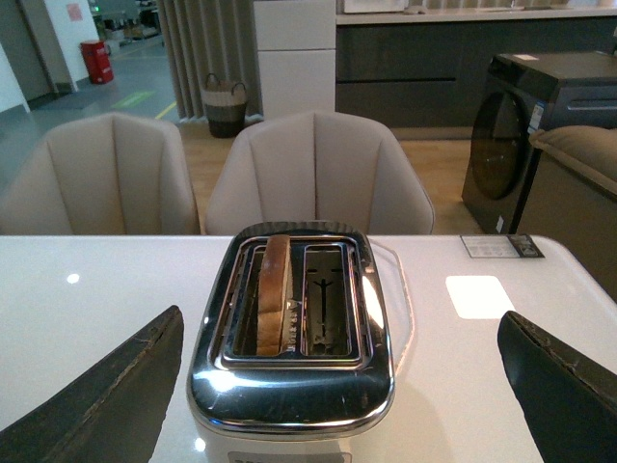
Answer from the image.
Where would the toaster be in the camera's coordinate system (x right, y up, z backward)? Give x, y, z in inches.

(-0.5, -4.1, -10.4)

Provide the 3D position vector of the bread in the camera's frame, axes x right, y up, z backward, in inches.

(-1.0, -1.6, -11.9)

